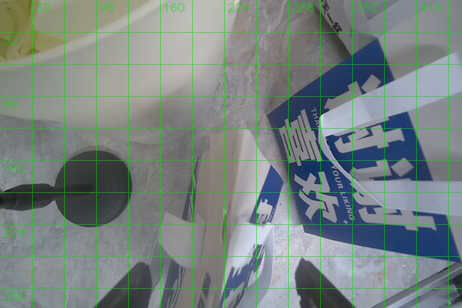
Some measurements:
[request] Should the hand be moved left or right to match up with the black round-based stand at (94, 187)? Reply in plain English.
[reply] Going by the photo, left.
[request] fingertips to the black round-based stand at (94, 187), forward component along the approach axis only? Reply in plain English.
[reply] It's 19.9 centimetres.
